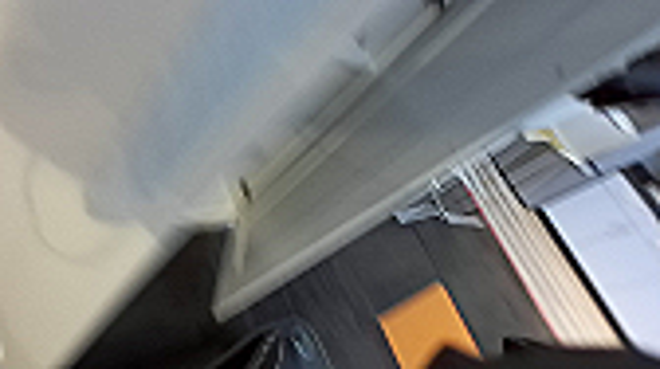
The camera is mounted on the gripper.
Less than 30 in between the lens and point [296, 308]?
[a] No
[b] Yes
a
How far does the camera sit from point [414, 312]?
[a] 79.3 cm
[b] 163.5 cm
b
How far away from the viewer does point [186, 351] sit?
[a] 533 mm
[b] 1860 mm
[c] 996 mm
c
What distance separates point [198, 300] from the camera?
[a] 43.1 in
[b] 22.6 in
a
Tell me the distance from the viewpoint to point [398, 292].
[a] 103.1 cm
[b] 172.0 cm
b
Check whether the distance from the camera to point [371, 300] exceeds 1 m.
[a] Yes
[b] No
a
